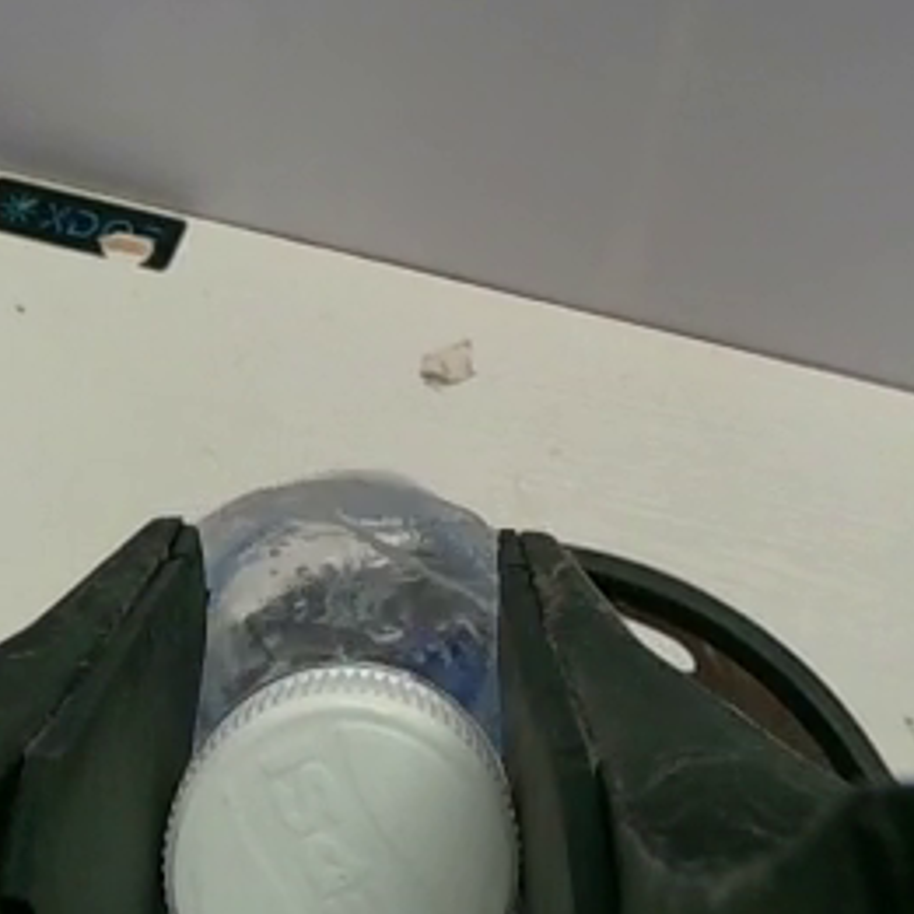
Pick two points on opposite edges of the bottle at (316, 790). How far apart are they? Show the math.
Actual size ~ 2.7 cm
Edge pixels: (176, 797), (501, 782)
Size in the image = sqrt((501 - 176)**2 + (797 - 782)**2) = 325 px
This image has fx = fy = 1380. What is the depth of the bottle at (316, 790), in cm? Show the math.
Distance = focal length * actual size / size in the image = 1380 * 2.7 / 325 = 11.5 cm
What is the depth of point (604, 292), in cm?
67.2
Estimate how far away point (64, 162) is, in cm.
71.1
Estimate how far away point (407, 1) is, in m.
0.553
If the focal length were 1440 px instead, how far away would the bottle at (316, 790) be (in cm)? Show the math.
Distance = focal length * actual size / size in the image = 1440 * 2.7 / 325 = 12.0 cm
